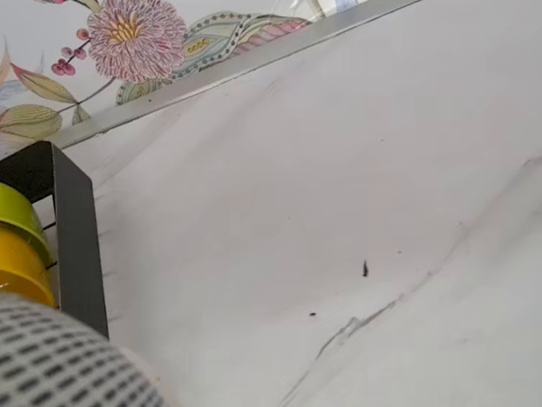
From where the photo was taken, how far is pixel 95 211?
1.188ft

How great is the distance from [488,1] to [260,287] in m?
0.25

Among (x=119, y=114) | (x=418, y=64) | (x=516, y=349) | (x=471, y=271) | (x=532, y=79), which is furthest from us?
(x=119, y=114)

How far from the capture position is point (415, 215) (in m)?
0.31

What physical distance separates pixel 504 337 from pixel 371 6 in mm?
270

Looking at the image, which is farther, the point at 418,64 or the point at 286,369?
the point at 418,64

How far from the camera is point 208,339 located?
0.31 metres

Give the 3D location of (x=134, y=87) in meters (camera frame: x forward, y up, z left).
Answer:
(0.467, 0.105, 0.136)

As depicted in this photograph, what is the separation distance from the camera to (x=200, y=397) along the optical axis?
29.6cm

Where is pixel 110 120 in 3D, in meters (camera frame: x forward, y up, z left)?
(0.464, 0.075, 0.160)

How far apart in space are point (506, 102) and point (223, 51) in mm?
240

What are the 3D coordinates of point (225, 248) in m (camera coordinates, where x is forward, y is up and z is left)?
(0.341, -0.030, 0.035)

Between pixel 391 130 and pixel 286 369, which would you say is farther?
pixel 391 130

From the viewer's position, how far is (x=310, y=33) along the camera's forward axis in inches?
16.94

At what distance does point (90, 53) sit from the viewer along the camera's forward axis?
43.5cm

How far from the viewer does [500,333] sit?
0.27 metres

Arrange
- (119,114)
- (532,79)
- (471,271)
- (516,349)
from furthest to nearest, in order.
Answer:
(119,114) > (532,79) > (471,271) > (516,349)

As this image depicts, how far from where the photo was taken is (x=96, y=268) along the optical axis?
0.33m

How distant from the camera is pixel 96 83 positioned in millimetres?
459

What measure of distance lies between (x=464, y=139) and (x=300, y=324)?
0.15 metres

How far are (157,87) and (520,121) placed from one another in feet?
1.01

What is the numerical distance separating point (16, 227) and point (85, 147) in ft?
0.45

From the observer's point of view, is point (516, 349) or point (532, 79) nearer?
point (516, 349)
